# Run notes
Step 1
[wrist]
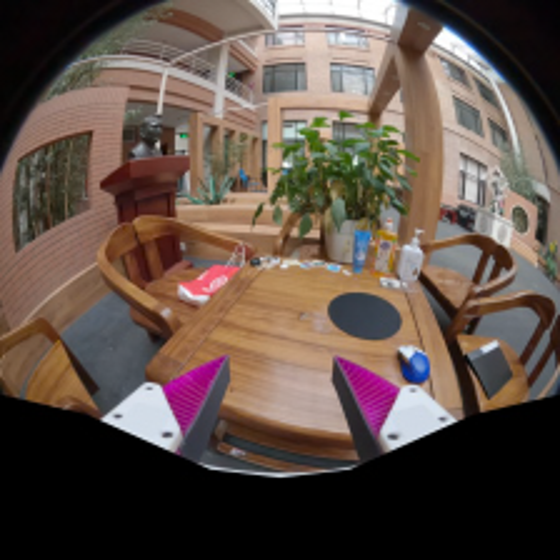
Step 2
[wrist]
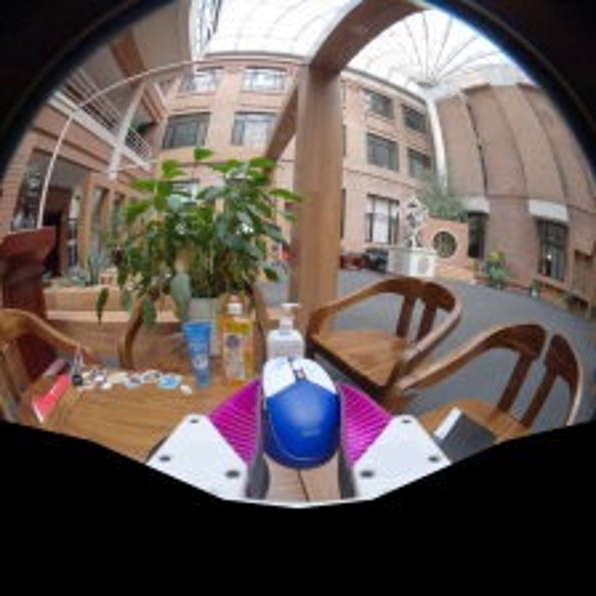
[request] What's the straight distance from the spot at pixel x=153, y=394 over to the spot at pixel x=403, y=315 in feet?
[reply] 4.3 ft.
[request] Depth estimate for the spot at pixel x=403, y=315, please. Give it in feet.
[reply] 4.3 ft.
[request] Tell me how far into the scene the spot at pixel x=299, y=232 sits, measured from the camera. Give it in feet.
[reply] 5.3 ft.
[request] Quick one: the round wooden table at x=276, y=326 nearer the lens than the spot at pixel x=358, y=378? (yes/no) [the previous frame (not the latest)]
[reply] No.
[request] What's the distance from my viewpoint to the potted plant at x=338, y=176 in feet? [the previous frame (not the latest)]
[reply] 3.4 ft.
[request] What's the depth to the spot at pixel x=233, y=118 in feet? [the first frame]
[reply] 17.7 ft.
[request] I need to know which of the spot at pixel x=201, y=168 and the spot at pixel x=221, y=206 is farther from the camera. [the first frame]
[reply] The spot at pixel x=201, y=168.
